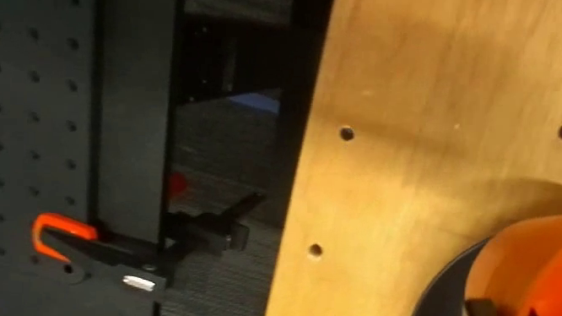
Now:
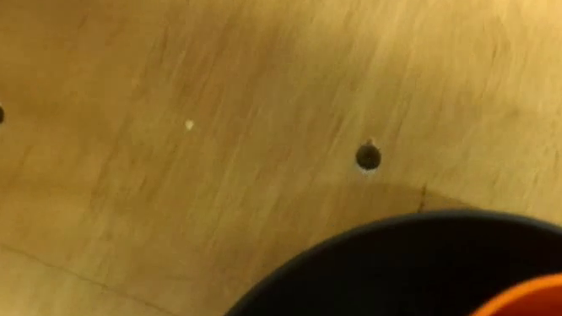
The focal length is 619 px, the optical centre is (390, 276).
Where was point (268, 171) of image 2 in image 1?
[505, 148]
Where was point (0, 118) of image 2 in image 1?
[351, 136]
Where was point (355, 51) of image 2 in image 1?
[556, 66]
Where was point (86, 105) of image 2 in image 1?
[397, 122]
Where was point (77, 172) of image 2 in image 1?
[396, 161]
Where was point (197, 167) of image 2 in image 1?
[463, 151]
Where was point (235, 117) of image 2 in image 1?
[483, 118]
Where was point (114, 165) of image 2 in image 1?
[416, 154]
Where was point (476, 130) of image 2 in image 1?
out of view
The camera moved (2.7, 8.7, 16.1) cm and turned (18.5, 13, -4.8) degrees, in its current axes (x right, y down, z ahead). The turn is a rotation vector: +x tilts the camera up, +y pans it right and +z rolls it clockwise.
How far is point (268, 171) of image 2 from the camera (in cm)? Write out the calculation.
In image 1: (505, 148)
Lens distortion: small
Corrected for the turn = (505, 148) rotated by (-18.5, -13, 4.8) degrees = (363, 355)
Disparity in y = 355 - 171 = 184 px
Pixels from centre = 355 - 276 = 79 px
Depth = (focal length * move down - pixels from centre * move ahead) / disparity = (619 * 8.7 - 79 * 16.1) / 184 = (5385.3 - 1271.9) / 184 = 4113.4 / 184 = 22.4 cm
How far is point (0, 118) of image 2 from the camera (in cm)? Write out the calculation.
In image 1: (351, 136)
Lens distortion: small
Corrected for the turn = (351, 136) rotated by (-18.5, -13, 4.8) degrees = (211, 329)
Disparity in x = 211 - 0 = 211 px
Pixels from centre = 211 - 390 = -179 px
Depth = (focal length * move right - pixels from centre * move ahead) / disparity = (619 * 2.7 - (-179) * 16.1) / 211 = (1671.3 - (-2881.9)) / 211 = 4553.2 / 211 = 21.6 cm
